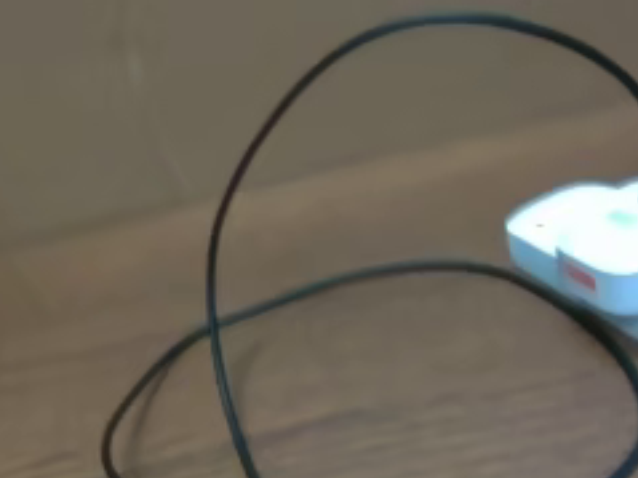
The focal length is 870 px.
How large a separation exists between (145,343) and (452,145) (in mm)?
257

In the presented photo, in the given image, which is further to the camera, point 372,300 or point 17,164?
point 17,164

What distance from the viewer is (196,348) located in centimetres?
50.1

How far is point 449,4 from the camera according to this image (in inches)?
23.24

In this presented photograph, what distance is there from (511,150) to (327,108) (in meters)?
0.126

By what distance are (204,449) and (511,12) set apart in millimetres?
349

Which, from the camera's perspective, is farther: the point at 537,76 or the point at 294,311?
the point at 537,76

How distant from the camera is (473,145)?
2.034 feet

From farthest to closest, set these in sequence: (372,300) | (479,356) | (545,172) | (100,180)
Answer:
(100,180), (545,172), (372,300), (479,356)

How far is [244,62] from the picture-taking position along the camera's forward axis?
23.97 inches

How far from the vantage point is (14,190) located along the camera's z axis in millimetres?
659

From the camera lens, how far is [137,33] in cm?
59.6

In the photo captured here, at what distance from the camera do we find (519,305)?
467mm

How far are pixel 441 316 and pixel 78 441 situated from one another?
0.207 m

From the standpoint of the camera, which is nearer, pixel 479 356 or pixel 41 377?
pixel 479 356

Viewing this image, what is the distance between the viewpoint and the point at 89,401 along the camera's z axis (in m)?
0.482

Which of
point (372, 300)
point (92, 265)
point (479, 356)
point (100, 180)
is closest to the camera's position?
point (479, 356)

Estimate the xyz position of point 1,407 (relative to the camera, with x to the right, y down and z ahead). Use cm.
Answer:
(-19.2, 10.2, 49.7)

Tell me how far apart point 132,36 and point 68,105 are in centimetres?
7.3

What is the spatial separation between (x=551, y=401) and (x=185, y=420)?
0.179 m

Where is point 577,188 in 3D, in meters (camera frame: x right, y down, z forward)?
(0.135, -0.026, 0.496)

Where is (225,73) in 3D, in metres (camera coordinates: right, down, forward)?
(-0.067, -0.116, 0.612)

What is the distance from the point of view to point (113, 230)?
2.139 feet
